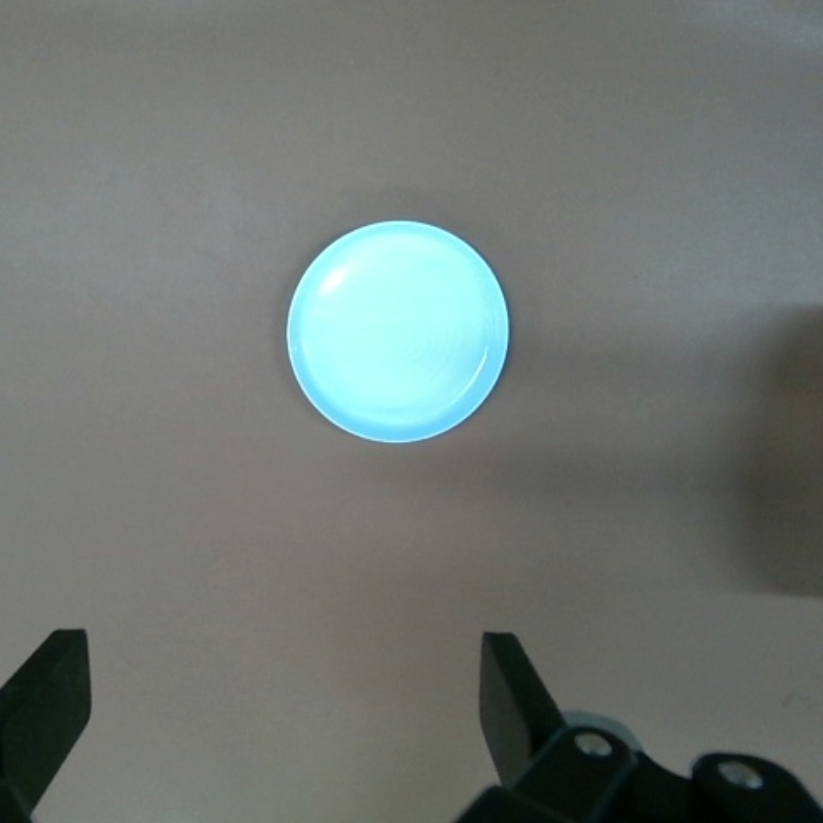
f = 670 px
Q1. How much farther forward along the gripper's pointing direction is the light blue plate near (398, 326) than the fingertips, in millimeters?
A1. 421 millimeters

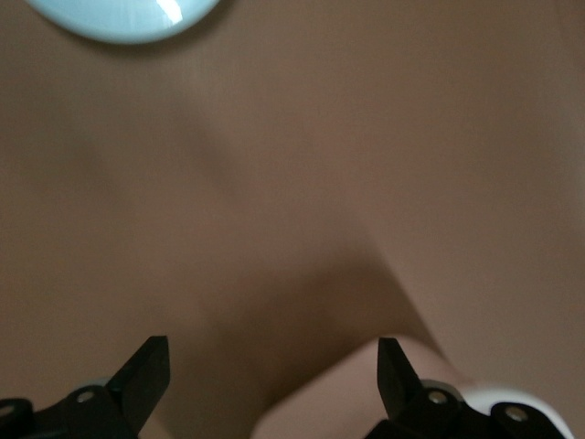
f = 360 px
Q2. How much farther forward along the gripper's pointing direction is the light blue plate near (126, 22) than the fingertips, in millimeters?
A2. 124 millimeters

